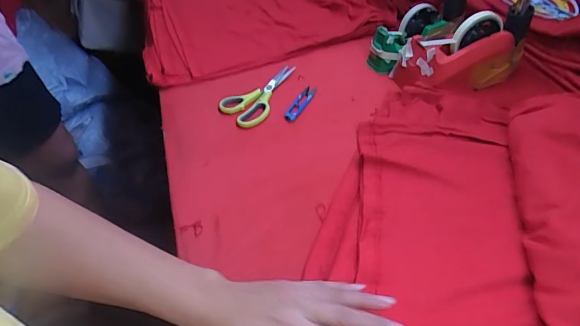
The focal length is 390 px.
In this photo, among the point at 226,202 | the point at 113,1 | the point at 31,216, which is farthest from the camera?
the point at 113,1

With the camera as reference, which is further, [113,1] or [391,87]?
[113,1]

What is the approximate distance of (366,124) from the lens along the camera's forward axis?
1.943 ft

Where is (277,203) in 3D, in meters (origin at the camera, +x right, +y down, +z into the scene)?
(-0.017, 0.054, 0.515)

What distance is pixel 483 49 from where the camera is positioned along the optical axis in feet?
2.074

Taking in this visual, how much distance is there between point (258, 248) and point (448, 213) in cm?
23.2

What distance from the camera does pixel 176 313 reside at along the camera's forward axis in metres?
0.326

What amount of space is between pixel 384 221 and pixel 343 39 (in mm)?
472

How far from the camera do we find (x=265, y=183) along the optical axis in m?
0.534

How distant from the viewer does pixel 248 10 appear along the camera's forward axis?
0.869 metres

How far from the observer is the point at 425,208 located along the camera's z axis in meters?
0.468

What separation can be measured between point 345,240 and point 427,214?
10.4 centimetres

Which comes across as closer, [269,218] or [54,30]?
[269,218]

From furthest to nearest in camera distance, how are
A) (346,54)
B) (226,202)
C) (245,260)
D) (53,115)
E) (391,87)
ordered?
(53,115) → (346,54) → (391,87) → (226,202) → (245,260)

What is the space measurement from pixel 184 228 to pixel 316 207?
168 millimetres

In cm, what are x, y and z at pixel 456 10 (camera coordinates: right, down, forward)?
(30.5, -28.1, 70.6)

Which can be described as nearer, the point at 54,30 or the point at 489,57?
the point at 489,57

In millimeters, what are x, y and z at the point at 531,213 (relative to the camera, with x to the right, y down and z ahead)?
(272, 57, 439)

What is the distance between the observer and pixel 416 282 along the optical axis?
405 mm

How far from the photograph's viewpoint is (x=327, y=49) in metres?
0.790

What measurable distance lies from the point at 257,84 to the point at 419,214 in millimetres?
376

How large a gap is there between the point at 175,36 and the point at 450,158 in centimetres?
61.5

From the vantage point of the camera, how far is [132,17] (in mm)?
1240
